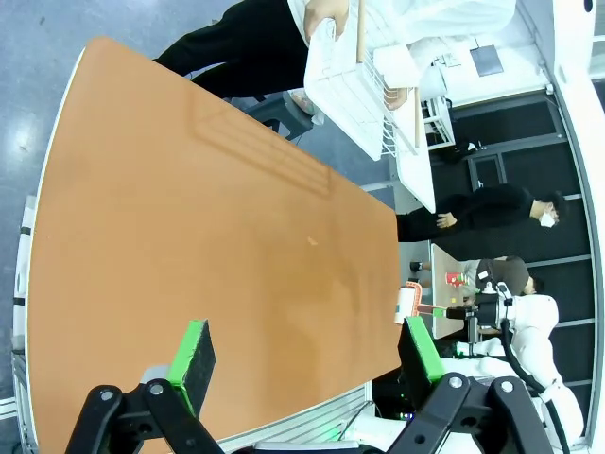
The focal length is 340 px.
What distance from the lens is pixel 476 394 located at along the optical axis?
9.3 centimetres

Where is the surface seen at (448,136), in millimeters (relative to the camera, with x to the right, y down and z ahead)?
(1482, -966, 3170)

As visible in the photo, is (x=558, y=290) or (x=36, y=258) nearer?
(x=36, y=258)

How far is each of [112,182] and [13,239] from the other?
33.69 inches

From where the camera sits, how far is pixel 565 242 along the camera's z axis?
2.73m

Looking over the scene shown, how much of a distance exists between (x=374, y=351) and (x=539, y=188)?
315.4 centimetres

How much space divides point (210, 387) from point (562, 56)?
13.772ft

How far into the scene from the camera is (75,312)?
334mm

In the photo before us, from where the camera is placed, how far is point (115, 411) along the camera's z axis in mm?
85

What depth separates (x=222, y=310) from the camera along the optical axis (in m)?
0.53

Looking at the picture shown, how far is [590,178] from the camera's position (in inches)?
97.56

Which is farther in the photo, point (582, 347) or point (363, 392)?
point (582, 347)

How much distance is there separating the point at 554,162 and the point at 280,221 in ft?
11.90

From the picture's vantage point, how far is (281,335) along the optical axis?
644 millimetres

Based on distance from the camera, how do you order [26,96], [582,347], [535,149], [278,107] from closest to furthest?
1. [26,96]
2. [278,107]
3. [582,347]
4. [535,149]

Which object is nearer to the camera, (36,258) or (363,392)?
(36,258)

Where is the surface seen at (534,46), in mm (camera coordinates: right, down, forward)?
(2817, -2245, 3028)

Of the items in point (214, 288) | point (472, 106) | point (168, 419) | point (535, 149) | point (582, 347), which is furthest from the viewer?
point (472, 106)

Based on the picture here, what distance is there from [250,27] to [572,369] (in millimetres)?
3797

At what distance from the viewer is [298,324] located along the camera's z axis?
694mm

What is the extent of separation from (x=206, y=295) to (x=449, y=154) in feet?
12.36

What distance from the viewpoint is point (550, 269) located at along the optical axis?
9.170ft

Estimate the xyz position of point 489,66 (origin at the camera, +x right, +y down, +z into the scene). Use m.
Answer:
(2.212, -1.957, 3.306)
